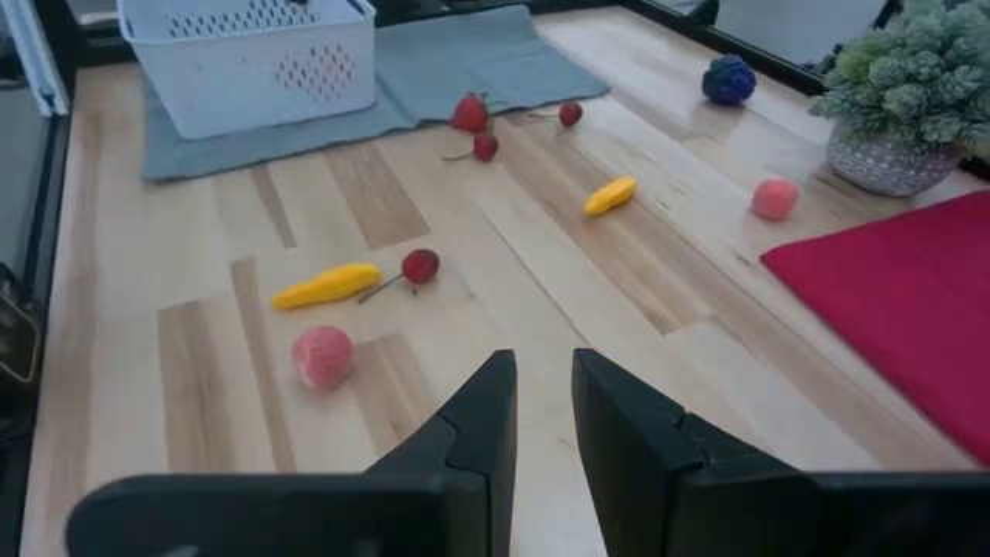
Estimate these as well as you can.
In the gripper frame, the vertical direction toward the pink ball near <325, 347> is down.
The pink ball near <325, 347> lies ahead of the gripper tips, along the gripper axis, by 127 millimetres.
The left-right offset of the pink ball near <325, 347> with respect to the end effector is 97 millimetres to the left.
